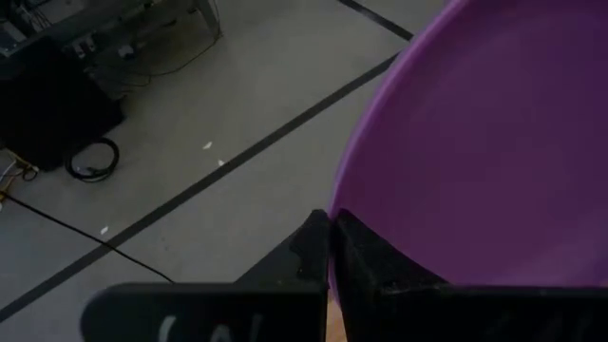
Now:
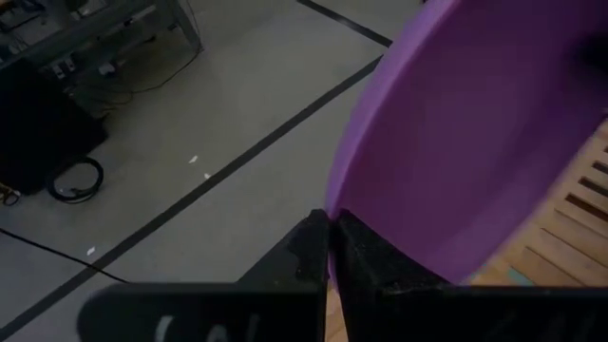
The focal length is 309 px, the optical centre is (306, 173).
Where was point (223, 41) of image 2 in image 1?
[243, 28]
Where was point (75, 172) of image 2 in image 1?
[92, 151]
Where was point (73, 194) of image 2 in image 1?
[89, 173]
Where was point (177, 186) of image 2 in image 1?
[191, 171]
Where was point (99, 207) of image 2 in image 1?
[114, 187]
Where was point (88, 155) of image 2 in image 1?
[105, 135]
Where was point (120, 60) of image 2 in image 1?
[139, 42]
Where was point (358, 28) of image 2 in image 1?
[380, 21]
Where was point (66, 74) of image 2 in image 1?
[87, 54]
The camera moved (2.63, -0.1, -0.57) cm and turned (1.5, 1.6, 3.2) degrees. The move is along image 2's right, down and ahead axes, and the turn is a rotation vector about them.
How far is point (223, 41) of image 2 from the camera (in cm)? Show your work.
In image 1: (243, 28)
Lens distortion: small
Without the rotation = (243, 28) rotated by (-1.5, -1.6, -3.2) degrees = (227, 41)
Shift in x = 227 - 223 = 4 px, too small to triangulate
Depth by eye ≈ 245.2 cm
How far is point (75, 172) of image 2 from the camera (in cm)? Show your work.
In image 1: (92, 151)
Lens distortion: small
Without the rotation = (92, 151) rotated by (-1.5, -1.6, -3.2) degrees = (79, 171)
Shift in x = 79 - 75 = 4 px, too small to triangulate
Depth by eye ≈ 193.6 cm
